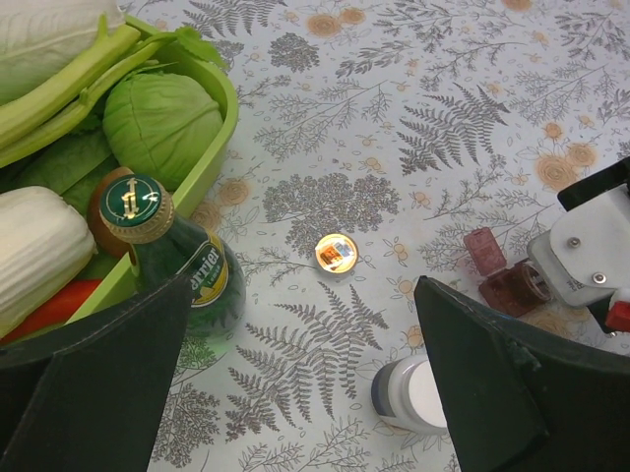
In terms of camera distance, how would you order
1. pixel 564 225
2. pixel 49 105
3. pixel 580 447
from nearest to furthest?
pixel 580 447 < pixel 564 225 < pixel 49 105

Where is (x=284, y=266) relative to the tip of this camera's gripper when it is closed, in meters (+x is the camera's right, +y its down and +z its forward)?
(-0.018, 0.006, 0.195)

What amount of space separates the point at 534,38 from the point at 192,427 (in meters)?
0.570

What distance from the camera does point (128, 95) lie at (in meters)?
0.289

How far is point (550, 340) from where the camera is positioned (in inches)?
3.37

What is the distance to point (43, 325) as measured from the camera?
10.97 inches

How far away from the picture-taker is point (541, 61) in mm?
461

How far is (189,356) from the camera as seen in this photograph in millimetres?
311

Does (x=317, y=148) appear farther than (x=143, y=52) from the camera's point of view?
Yes

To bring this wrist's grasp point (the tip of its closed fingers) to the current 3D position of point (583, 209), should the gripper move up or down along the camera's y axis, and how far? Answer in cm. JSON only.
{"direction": "up", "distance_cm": 3.3}

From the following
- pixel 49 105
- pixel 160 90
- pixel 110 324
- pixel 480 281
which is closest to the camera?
pixel 110 324

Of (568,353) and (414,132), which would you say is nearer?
(568,353)

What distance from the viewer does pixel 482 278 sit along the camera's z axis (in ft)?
1.147

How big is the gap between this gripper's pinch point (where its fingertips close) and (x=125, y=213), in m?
0.077

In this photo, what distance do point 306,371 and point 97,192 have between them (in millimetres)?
213

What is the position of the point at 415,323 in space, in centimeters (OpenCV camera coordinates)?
(9.3, 7.2, 33.2)

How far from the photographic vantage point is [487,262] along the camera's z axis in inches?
13.05

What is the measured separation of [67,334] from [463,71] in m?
0.484

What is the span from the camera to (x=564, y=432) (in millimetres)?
65

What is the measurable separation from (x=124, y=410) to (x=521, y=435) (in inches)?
3.62

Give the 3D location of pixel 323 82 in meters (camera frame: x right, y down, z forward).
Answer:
(0.018, -0.176, 0.430)

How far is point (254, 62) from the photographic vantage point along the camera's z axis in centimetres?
43.6

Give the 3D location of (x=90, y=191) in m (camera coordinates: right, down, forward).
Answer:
(-0.180, -0.040, 0.318)

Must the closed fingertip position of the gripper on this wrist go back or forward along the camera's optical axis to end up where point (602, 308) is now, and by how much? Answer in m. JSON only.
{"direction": "forward", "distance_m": 0.042}

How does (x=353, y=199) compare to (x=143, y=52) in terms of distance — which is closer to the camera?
(x=143, y=52)

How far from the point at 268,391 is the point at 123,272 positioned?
143 mm

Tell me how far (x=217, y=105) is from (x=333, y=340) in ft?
0.730
